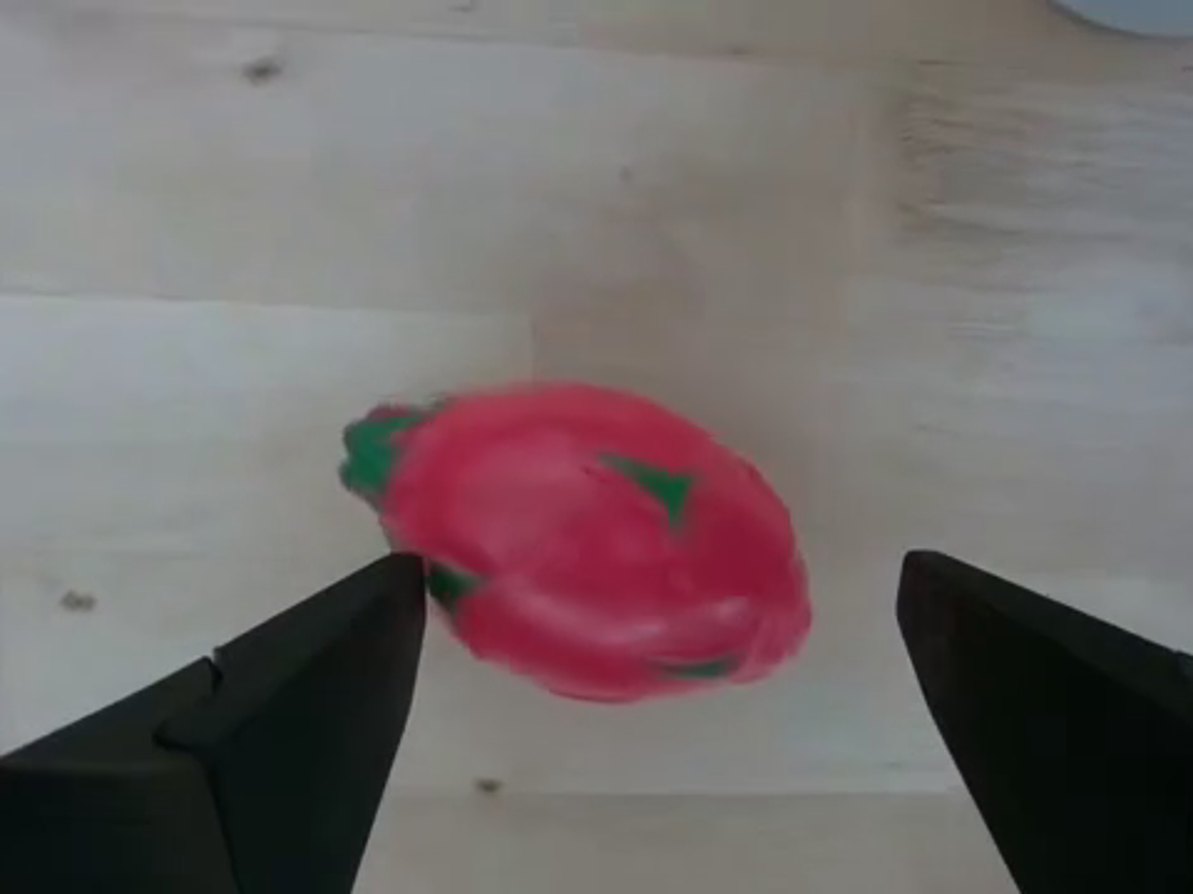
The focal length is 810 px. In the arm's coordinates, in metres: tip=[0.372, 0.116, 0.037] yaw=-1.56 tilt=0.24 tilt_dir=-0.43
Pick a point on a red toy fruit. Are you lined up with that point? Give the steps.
Red toy fruit: at (587, 540)
Spot straight below the gripper: (669, 594)
Gap right in the image ≈ -0.011 m
Gap up in the image ≈ 0.007 m
Image right, in the arm's axes = (cos(yaw), sin(yaw)) = (cos(-1.56), sin(-1.56)) = (0.011, -1.000)
Image up, in the arm's axes = (-sin(yaw), cos(yaw)) = (1.000, 0.011)
Move = gap right * image right + gap up * image up = -0.011 * (0.011, -1.000) + 0.007 * (1.000, 0.011) = (0.007, 0.011) m
Goal = tip + move = (0.372, 0.116) + (0.007, 0.011) = (0.379, 0.127) m
Length of the move = sqrt(0.007^2 + 0.011^2) = 0.013 m
Lined up (within 0.02 m)? 0.013 < 0.02, so yes
